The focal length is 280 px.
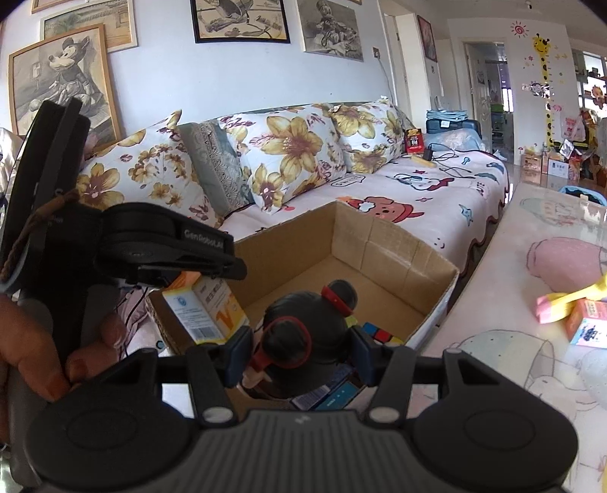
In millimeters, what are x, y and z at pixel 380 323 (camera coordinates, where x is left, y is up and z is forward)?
(-91, -67, 319)

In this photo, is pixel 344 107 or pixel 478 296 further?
pixel 344 107

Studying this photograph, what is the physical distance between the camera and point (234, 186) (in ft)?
2.970

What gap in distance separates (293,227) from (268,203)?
0.542 meters

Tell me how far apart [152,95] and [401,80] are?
7.530 feet

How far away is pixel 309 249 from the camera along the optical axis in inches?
14.83

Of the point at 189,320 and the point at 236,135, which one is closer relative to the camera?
the point at 189,320

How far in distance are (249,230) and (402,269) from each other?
1.617 feet

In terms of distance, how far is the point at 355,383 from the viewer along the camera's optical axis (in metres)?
0.224

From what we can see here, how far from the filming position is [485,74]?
280.2 centimetres

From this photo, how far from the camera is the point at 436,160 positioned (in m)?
1.276

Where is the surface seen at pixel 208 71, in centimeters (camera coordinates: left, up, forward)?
(35.4, 73.5, 84.6)

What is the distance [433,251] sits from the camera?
0.977ft

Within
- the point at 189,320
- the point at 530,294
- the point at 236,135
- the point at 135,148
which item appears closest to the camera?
the point at 189,320

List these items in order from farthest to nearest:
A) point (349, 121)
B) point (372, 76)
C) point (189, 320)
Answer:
point (372, 76) > point (349, 121) > point (189, 320)

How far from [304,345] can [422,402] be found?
0.156 m

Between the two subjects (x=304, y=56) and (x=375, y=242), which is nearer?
(x=375, y=242)

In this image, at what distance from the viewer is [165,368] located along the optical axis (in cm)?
7.9

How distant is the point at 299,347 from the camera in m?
0.108

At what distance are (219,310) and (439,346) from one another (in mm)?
207

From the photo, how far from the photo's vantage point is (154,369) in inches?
2.84

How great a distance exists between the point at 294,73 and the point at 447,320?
128.9 cm

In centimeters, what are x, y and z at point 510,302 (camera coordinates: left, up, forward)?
(-25.1, -4.4, 27.4)
